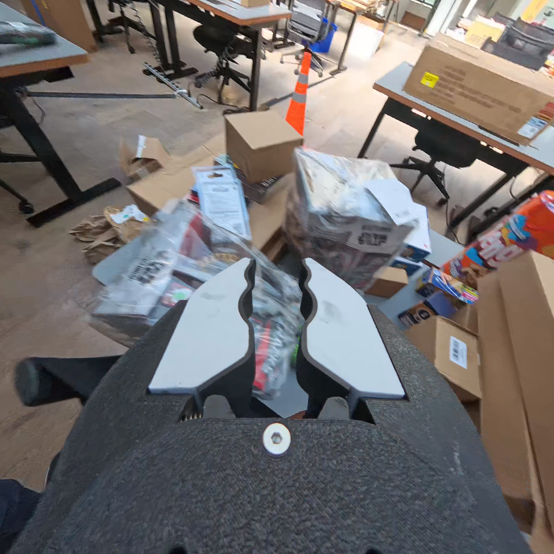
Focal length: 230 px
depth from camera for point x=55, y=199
Estimated at 149.9 centimeters.

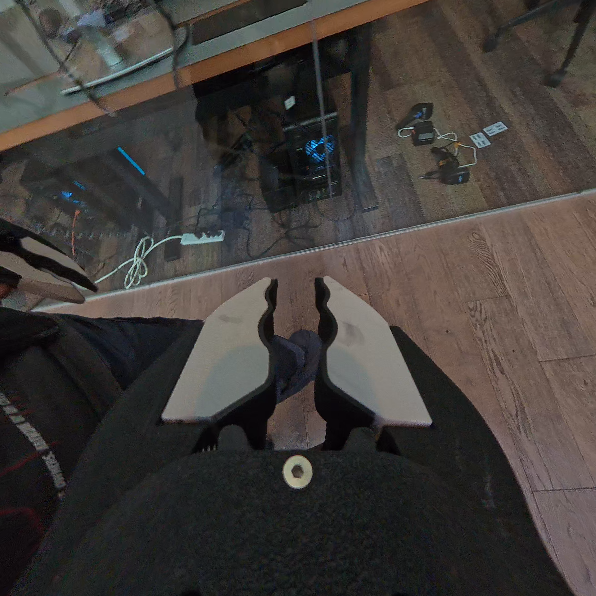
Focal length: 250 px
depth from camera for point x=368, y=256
Estimated at 110.7 centimeters.

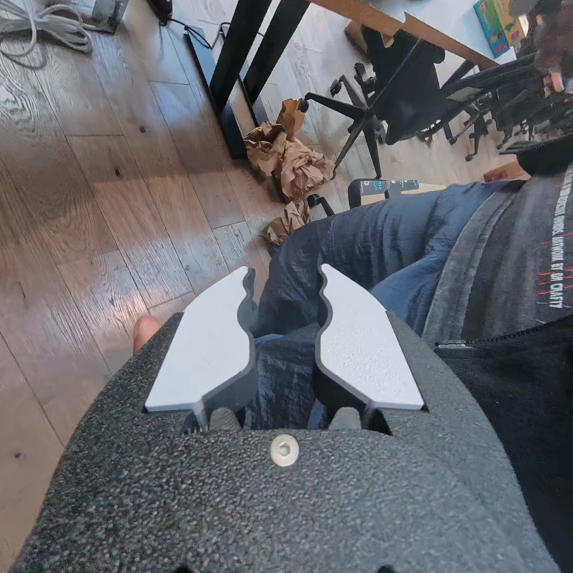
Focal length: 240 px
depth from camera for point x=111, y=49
Estimated at 87.0 centimeters.

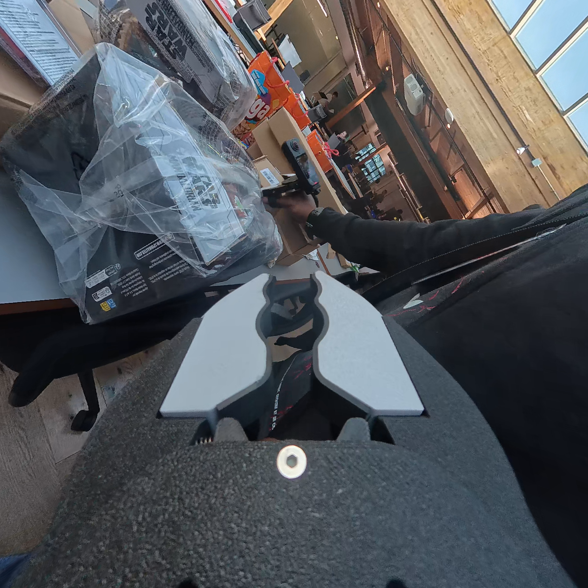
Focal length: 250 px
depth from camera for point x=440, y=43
Estimated at 457.7 centimeters.

